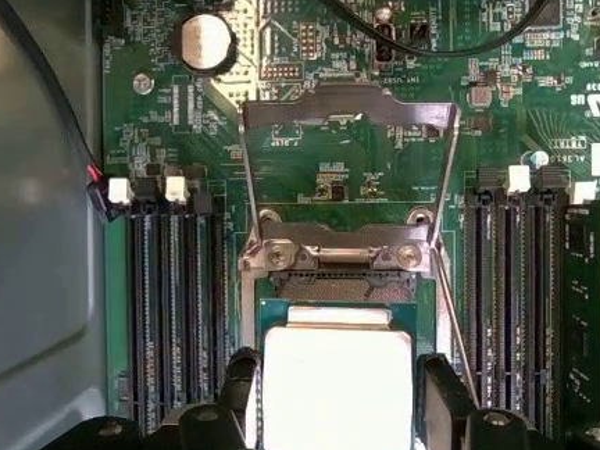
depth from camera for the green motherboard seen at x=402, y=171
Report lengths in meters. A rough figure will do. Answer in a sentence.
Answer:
From the viewpoint of this photo, the green motherboard seen at x=402, y=171 is 0.20 m away.
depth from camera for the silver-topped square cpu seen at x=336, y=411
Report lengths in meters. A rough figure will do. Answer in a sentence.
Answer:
From the viewpoint of this photo, the silver-topped square cpu seen at x=336, y=411 is 0.15 m away.
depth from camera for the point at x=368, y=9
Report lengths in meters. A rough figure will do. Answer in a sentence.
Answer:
From the viewpoint of this photo, the point at x=368, y=9 is 0.20 m away.
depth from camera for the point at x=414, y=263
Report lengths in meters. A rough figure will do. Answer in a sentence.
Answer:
From the viewpoint of this photo, the point at x=414, y=263 is 0.19 m away.
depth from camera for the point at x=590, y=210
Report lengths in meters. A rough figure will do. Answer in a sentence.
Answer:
From the viewpoint of this photo, the point at x=590, y=210 is 0.17 m away.
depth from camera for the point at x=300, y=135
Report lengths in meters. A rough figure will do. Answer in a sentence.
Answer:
From the viewpoint of this photo, the point at x=300, y=135 is 0.20 m away.
